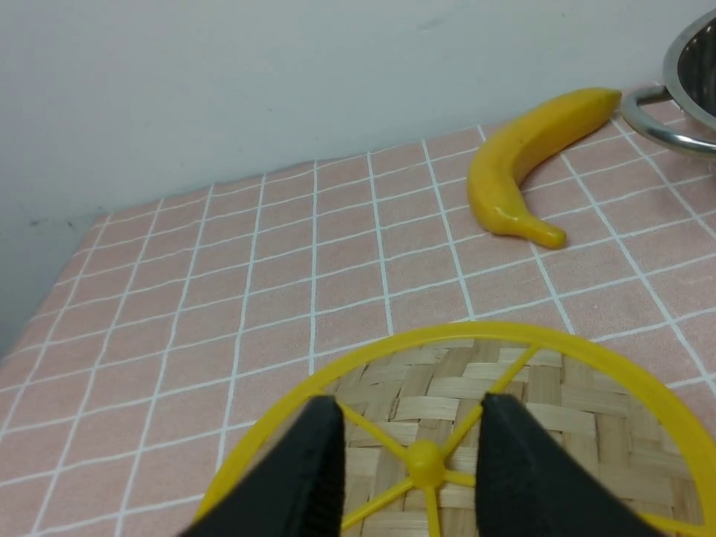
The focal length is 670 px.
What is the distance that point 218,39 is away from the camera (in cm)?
48.6

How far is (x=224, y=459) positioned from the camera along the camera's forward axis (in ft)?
1.043

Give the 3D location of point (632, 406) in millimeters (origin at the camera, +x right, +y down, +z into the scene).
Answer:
(109, 55, 262)

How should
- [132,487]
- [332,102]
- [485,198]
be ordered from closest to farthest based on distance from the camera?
[132,487]
[485,198]
[332,102]

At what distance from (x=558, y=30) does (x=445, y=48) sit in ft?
0.273

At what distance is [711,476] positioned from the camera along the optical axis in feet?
0.754

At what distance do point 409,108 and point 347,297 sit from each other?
7.81 inches

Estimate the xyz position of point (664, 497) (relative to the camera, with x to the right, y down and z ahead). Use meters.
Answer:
(0.106, 0.079, 0.227)

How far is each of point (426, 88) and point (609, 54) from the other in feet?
0.460

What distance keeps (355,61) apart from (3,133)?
0.880ft

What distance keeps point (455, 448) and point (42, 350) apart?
0.284m

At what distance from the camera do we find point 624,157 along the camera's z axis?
1.447 ft

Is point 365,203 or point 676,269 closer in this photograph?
point 676,269

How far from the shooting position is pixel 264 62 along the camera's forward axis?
49.7cm

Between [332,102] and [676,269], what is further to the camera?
[332,102]

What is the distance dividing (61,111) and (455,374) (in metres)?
0.374

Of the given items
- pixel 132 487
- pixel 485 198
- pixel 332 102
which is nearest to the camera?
pixel 132 487

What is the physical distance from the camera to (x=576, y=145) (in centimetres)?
46.9

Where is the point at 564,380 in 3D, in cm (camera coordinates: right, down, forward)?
(8.8, 4.8, 28.2)

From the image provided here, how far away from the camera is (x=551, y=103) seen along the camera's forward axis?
0.475 m

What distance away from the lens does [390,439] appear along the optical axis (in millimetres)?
275

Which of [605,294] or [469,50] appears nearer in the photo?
[605,294]

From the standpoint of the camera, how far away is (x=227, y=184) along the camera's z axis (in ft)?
1.813
